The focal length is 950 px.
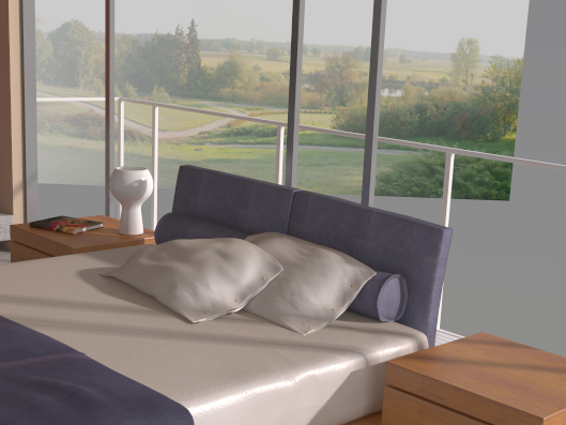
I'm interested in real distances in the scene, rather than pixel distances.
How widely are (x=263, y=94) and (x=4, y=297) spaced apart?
65.9 ft

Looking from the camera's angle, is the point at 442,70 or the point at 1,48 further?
the point at 442,70

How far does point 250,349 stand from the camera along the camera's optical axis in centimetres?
325

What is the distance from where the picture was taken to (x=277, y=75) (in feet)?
77.1

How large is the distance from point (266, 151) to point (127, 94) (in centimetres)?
362

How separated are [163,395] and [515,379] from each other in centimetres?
115

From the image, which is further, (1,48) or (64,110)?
(64,110)

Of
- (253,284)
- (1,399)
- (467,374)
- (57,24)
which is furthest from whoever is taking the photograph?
(57,24)

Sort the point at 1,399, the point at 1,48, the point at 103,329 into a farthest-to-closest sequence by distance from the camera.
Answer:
the point at 1,48
the point at 103,329
the point at 1,399

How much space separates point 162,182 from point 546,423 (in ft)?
70.5

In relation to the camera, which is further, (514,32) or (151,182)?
(514,32)

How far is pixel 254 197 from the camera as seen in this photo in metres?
4.38

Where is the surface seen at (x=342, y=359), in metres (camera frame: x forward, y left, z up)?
(3.21, -0.20, -0.50)

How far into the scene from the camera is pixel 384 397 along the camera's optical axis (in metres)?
3.21

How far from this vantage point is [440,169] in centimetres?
2417

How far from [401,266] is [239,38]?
66.0 feet

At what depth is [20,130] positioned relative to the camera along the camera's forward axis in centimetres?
674

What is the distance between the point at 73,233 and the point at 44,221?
0.86ft

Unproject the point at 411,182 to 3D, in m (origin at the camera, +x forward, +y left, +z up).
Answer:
(24.19, -3.29, 0.77)

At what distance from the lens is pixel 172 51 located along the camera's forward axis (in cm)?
2329

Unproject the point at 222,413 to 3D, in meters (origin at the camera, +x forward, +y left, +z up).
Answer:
(2.85, 0.18, -0.61)

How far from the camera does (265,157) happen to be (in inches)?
940

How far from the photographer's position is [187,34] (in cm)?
2324
